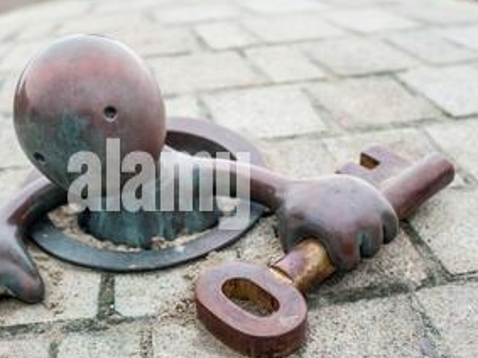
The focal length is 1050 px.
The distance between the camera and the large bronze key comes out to 4.4 feet.
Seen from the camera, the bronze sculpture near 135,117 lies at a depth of 4.4 feet.
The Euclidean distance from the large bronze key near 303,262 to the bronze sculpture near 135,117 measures 0.9 feet.
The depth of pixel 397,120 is 6.0 feet.
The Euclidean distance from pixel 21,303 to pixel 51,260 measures 0.3 feet.
